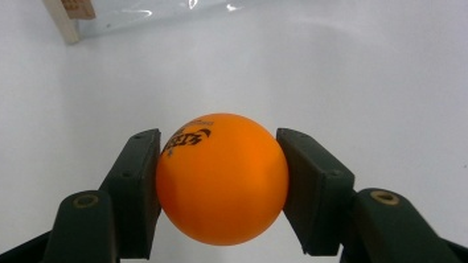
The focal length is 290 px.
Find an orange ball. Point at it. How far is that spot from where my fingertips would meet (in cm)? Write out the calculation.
Where the fingertips would meet: at (220, 180), depth: about 11.2 cm
Orange ball: at (222, 167), depth: about 8.2 cm
Forward = object depth - fingertip depth = 8.2 - 11.2 = -3.0 cm
Right of the fingertips: about -0.2 cm
Down from the fingertips: about -0.6 cm
Total distance = sqrt(forward^2 + right^2 + down^2) = sqrt((-3.0)^2 + (-0.2)^2 + (-0.6)^2) = 3.1 cm
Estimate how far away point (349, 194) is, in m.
0.08
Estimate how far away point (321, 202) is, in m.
0.08
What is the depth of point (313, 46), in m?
0.22
